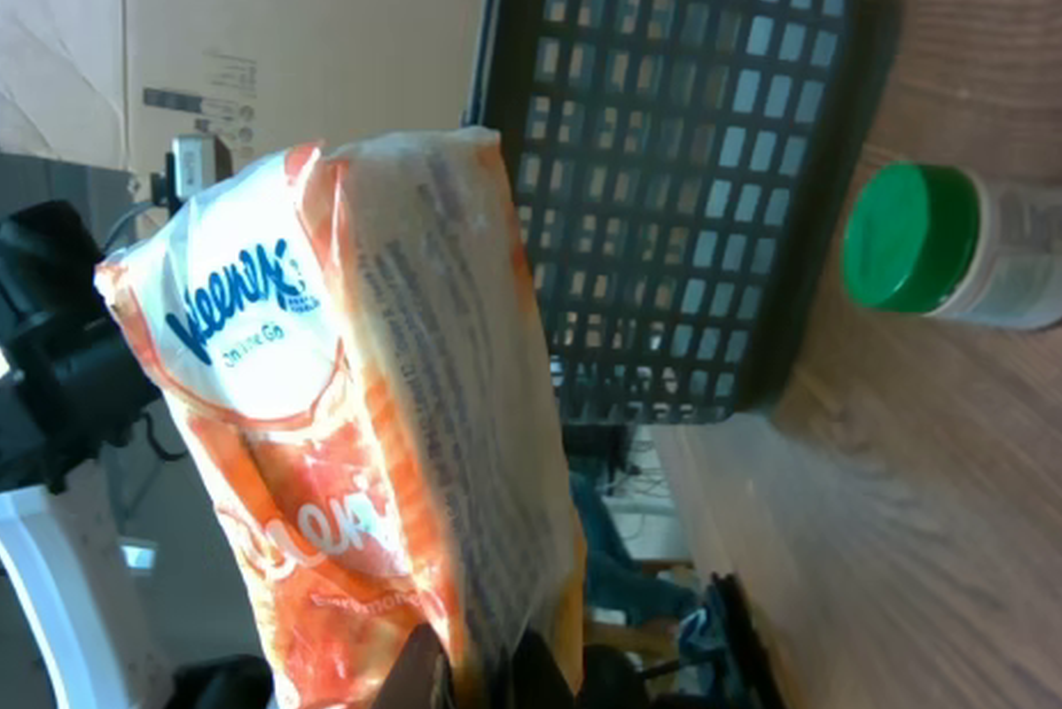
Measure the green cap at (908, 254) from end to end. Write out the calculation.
Actual span ≈ 6.1 cm
Edges: (903, 309), (917, 166)
Apparent span = √((917 - 903)² + (309 - 166)²) = 144 px
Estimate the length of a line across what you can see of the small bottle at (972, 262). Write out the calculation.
Actual span ≈ 5.8 cm
Edges: (964, 319), (985, 181)
Apparent span = √((985 - 964)² + (319 - 181)²) = 140 px
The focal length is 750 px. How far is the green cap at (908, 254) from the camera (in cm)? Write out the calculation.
Depth = focal length · actual span / apparent span = 750 · 6.1 / 144 = 31.8 cm
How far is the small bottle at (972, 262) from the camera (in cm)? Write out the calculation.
Depth = focal length · actual span / apparent span = 750 · 5.8 / 140 = 31.1 cm
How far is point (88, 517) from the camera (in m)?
0.45
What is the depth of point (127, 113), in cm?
83.9
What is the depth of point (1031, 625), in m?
0.33
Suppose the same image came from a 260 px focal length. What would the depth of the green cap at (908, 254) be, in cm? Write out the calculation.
Depth = focal length · actual span / apparent span = 260 · 6.1 / 144 = 11.0 cm
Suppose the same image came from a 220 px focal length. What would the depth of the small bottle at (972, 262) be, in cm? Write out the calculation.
Depth = focal length · actual span / apparent span = 220 · 5.8 / 140 = 9.1 cm
